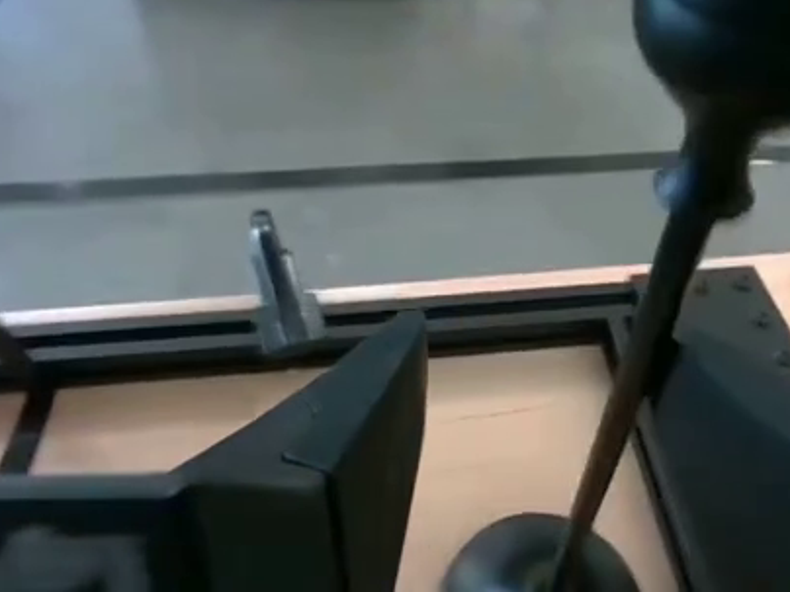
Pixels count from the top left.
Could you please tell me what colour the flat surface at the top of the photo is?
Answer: The flat surface at the top of the photo is grey.
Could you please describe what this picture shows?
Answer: The picture shows a close, slightly blurry view of dark gripper-like parts and a slender rod with a rounded dark top and a round dark base, over a pale wood-toned surface with a black frame, with a small metallic piece at the frame's edge and a grey surface beyond.
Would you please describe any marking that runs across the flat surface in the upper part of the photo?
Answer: A dark, straight stripe runs across it from side to side.
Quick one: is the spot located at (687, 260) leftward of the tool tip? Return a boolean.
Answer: false
